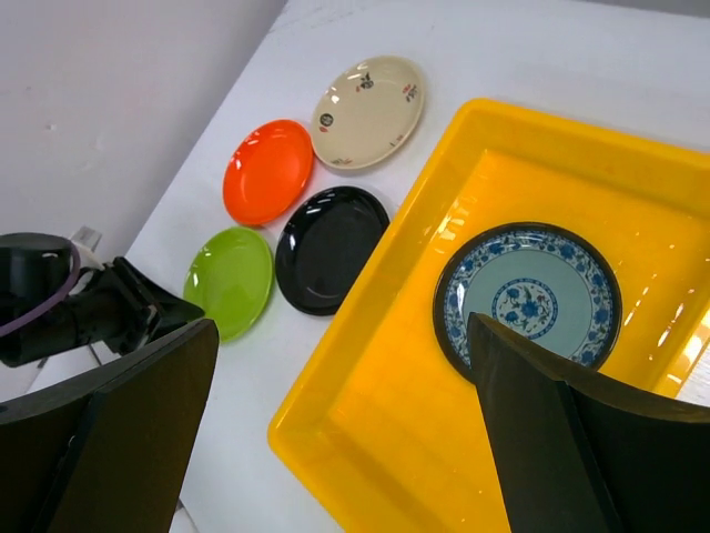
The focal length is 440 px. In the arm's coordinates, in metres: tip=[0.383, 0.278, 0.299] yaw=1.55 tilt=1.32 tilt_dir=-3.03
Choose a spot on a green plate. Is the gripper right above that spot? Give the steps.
Green plate: at (230, 274)
Going straight down, the gripper lands at: (502, 403)
Gap right in the picture ≈ -0.319 m
Gap up in the picture ≈ 0.181 m
Picture right, in the arm's axes = (cos(yaw), sin(yaw)) = (cos(1.55), sin(1.55)) = (0.021, 1.000)
Picture up, in the arm's axes = (-sin(yaw), cos(yaw)) = (-1.000, 0.021)
Move = gap right × picture right + gap up × picture up = -0.319 × (0.021, 1.000) + 0.181 × (-1.000, 0.021) = (-0.188, -0.315) m
Target = tip + move = (0.383, 0.278) + (-0.188, -0.315) = (0.195, -0.037) m
Length of the move = √((-0.188)² + (-0.315)²) = 0.367 m
Lined up (within 0.02 m)? 0.367 ≥ 0.02, so no
